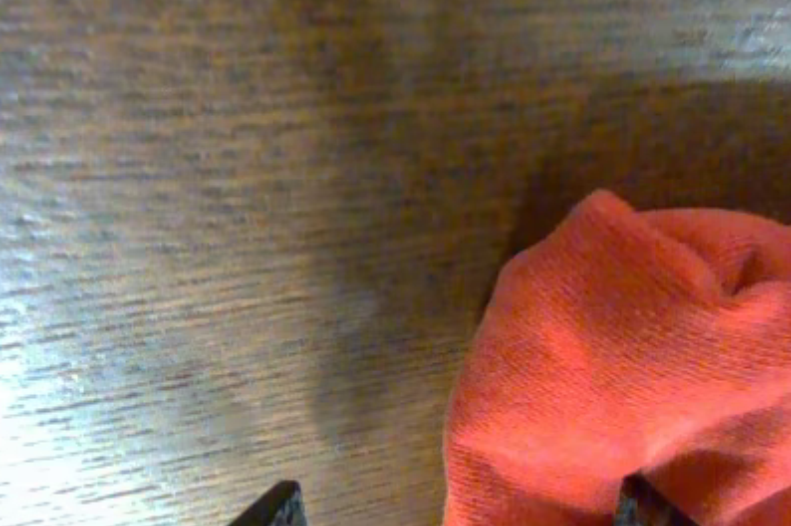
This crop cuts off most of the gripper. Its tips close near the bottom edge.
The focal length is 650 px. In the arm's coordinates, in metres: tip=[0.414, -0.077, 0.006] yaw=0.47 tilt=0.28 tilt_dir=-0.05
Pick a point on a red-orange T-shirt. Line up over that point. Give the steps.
Red-orange T-shirt: at (784, 403)
Where the gripper would land: (461, 513)
Gap right in the image ~ 0.048 m
Gap up in the image ~ 0.015 m
Image right, in the arm's axes = (cos(yaw), sin(yaw)) = (cos(0.47), sin(0.47)) = (0.892, 0.453)
Image up, in the arm's axes = (-sin(yaw), cos(yaw)) = (-0.453, 0.892)
Move = gap right * image right + gap up * image up = 0.048 * (0.892, 0.453) + 0.015 * (-0.453, 0.892) = (0.036, 0.035) m
Target = tip + move = (0.414, -0.077) + (0.036, 0.035) = (0.450, -0.042) m
Distance to move = sqrt(0.036**2 + 0.035**2) = 0.050 m
Lined up before the move (within 0.02 m)? 0.050 >= 0.02, so no
